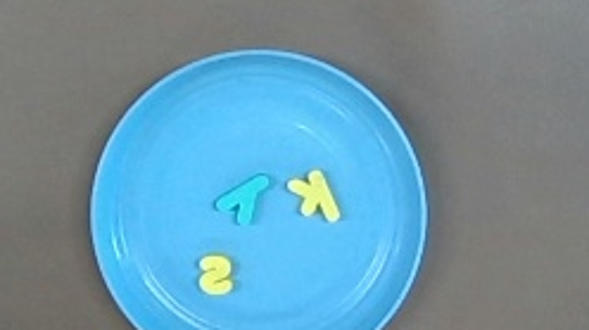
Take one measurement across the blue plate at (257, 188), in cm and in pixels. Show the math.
Real size ≈ 19.8 cm
Edge pixels: (91, 214), (426, 214)
Size in the image = 426 - 91 = 335 px
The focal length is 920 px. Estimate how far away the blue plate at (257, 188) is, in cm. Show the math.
Depth = focal length * real size / size in the image = 920 * 19.8 / 335 = 54.4 cm
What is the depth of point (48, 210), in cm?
56.8
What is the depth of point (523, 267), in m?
0.568
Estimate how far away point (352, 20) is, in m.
0.551
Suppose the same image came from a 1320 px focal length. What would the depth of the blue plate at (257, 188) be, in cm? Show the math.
Depth = focal length * real size / size in the image = 1320 * 19.8 / 335 = 78.0 cm
